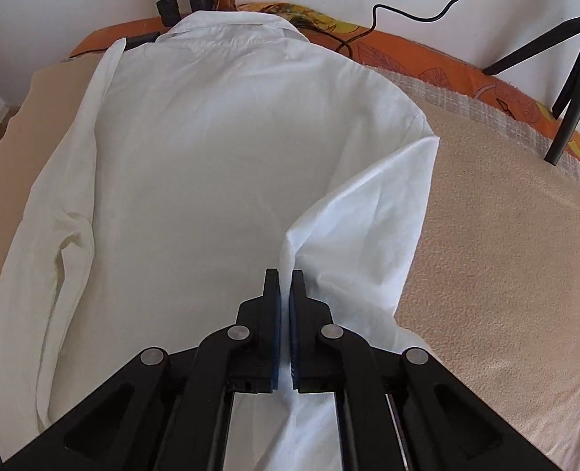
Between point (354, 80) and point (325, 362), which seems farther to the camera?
point (354, 80)

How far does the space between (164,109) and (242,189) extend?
109 millimetres

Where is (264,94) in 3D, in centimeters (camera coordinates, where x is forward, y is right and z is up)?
(19.8, -2.0, 11.1)

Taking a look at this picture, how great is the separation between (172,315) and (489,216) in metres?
0.234

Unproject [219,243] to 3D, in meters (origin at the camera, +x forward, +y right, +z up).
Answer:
(0.169, -0.044, -0.005)

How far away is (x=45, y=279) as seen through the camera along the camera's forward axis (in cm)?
14.4

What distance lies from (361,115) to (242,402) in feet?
0.672

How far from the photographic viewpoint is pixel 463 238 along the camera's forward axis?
0.557ft

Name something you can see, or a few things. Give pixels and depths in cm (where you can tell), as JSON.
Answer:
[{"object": "cable", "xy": [433, 19]}, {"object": "white collared shirt", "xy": [206, 175], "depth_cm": 18.1}, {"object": "beige towel-covered bed", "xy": [514, 248], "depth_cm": 16.4}]

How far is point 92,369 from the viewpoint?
14.4 cm

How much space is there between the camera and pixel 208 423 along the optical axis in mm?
47

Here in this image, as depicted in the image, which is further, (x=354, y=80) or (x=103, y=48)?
(x=103, y=48)

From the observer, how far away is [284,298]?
4.24 inches

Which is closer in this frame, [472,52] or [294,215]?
[294,215]

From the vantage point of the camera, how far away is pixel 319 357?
0.244 ft

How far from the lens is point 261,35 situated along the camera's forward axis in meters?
0.214

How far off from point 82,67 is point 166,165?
0.959ft

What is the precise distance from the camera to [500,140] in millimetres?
192
